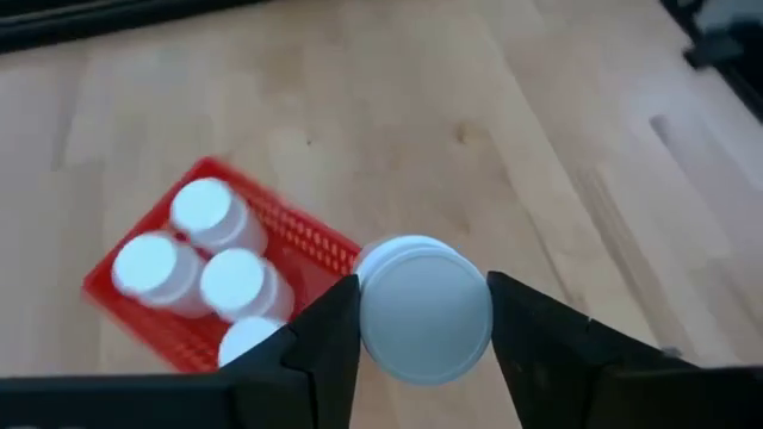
Q1. Check this for me: is the smooth round cap at 147,257 wider than 2 cm? (yes/no)
A1. yes

Q2. Which horizontal direction does the red basket at 311,252 take toward the smooth round cap at 147,257 in this image, right or left?
A2. left

